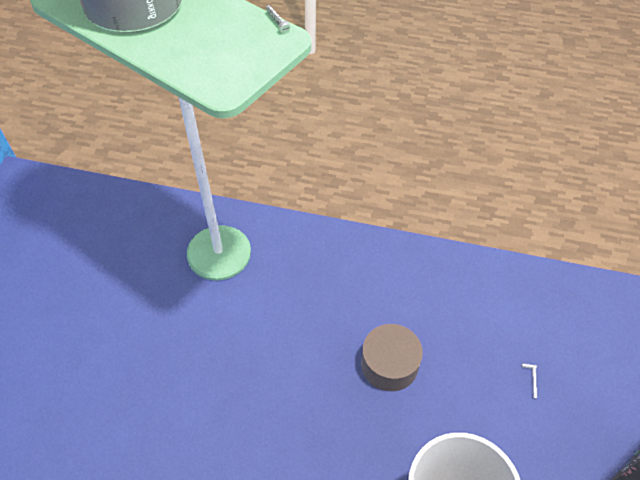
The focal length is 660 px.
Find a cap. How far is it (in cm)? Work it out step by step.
Position in the image: (391, 357)
Edges: (387, 390), (396, 324)
Size in pixels = sqrt((396 - 387)^2 + (390 - 324)^2) = 67 px
Real size: about 5.8 cm
Depth = focal length * real size / size in pixels = 660 * 5.8 / 67 = 57.1 cm
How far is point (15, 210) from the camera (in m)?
0.708
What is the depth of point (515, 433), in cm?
57.0
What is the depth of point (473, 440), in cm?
48.2
